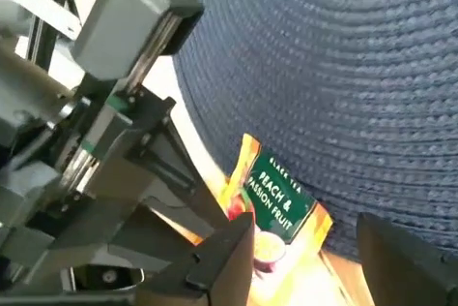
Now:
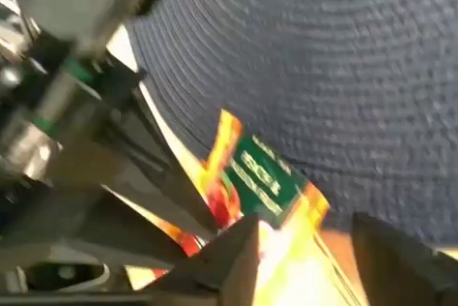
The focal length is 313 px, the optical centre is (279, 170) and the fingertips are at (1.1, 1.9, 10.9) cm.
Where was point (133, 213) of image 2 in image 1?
[163, 224]
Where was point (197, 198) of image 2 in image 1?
[218, 210]
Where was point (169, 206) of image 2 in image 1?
[193, 218]
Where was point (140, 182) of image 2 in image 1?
[167, 196]
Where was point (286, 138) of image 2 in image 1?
[298, 163]
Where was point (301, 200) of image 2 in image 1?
[309, 218]
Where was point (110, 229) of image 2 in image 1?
[142, 237]
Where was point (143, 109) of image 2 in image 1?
[172, 133]
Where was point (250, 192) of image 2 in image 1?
[265, 207]
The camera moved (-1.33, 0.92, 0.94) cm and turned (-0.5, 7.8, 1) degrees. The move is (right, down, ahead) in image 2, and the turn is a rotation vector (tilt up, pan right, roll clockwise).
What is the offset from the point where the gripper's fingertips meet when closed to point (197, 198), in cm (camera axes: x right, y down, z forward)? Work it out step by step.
Same point in image 1: (218, 210)
Lens distortion: small
Without the rotation = (218, 210) rotated by (0.5, -7.8, -1) degrees = (173, 210)
Shift in x = 173 - 197 = -24 px
Pixels from centre = 173 - 279 = -106 px
Depth = (focal length · move right - pixels from centre · move ahead) / shift = (313 · (-1.33) - (-106) · 0.94) / (-24) = (-416.29 - (-99.64)) / (-24) = -316.65 / (-24) = 13.2 cm
Right of the camera = (x - centre x) · depth / focal length = (197 - 279) · 13.2 / 313 = -3.5 cm
Down from the camera = (y - centre y) · depth / focal length = (198 - 170) · 13.2 / 313 = 1.2 cm
From the fingertips = (right, down, depth) - fingertips = (-3.5, 1.2, 13.2) - (1.1, 1.9, 10.9) = (-4.6, -0.7, 2.3) cm
Between the fingers? no
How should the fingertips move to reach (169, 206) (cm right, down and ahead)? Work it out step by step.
Same point in image 1: (193, 218)
Lens distortion: small
Without the rotation = (193, 218) rotated by (0.5, -7.8, -1) degrees = (146, 219)
Shift in x = 146 - 169 = -23 px
Pixels from centre = 146 - 279 = -133 px
Depth = (focal length · move right - pixels from centre · move ahead) / shift = (313 · (-1.33) - (-133) · 0.94) / (-23) = (-416.29 - (-125.02)) / (-23) = -291.27 / (-23) = 12.7 cm
Right of the camera = (x - centre x) · depth / focal length = (169 - 279) · 12.7 / 313 = -4.5 cm
Down from the camera = (y - centre y) · depth / focal length = (206 - 170) · 12.7 / 313 = 1.5 cm
From the fingertips = (right, down, depth) - fingertips = (-4.5, 1.5, 12.7) - (1.1, 1.9, 10.9) = (-5.6, -0.4, 1.8) cm
Between the fingers? no
